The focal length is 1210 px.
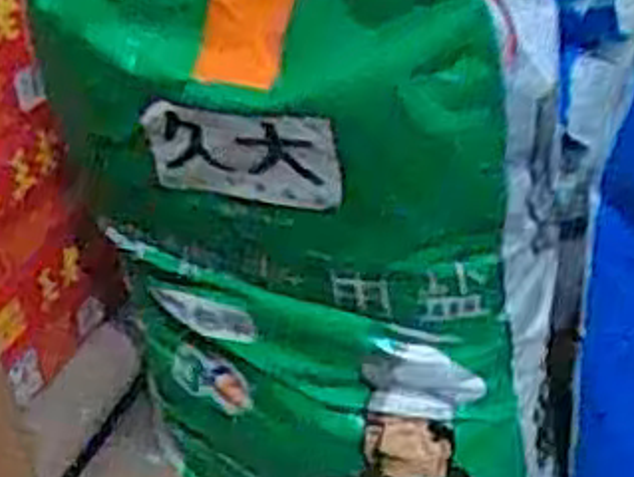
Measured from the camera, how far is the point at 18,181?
3.330 ft

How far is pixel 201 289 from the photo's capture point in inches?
35.46

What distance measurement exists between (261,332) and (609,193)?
0.263 metres

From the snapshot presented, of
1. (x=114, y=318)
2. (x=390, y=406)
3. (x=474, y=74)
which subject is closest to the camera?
(x=474, y=74)

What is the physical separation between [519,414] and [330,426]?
0.454ft

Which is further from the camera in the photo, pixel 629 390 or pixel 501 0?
pixel 629 390

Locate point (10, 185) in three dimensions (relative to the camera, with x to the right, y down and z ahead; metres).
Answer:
(-0.258, -0.044, 1.022)

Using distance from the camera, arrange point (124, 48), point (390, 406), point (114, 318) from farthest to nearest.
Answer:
point (114, 318) > point (390, 406) > point (124, 48)

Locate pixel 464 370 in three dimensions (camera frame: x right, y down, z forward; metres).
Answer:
(0.103, 0.093, 0.850)

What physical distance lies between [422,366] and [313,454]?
130 millimetres

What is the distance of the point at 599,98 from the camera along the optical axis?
34.74 inches

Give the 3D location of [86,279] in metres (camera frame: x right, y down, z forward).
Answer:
(-0.203, 0.036, 1.063)

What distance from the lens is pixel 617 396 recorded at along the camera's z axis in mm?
867

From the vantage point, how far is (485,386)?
2.788 feet

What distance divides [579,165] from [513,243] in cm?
15.5

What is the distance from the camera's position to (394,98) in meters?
0.751

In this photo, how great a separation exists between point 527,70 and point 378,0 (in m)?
0.096

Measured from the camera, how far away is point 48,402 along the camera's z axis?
1073mm

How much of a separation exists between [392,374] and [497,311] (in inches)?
3.61

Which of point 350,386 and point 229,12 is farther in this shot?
point 350,386

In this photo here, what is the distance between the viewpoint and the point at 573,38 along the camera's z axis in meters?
0.842

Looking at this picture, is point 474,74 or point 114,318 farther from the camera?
point 114,318

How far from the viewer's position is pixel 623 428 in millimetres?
865
